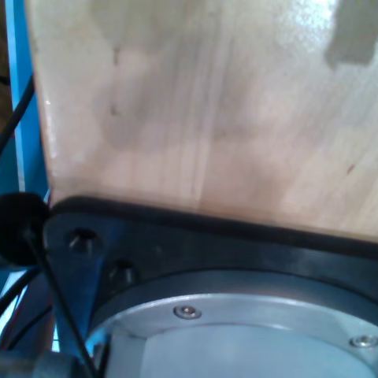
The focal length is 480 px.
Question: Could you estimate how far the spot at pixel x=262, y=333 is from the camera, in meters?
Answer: 0.141 m

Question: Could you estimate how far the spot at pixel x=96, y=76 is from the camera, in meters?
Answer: 0.110 m

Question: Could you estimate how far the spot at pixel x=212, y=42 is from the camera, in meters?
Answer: 0.102 m

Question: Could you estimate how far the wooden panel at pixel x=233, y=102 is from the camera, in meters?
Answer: 0.112 m

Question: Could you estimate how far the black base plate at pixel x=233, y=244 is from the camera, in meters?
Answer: 0.139 m

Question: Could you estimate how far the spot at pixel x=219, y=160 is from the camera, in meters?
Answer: 0.124 m

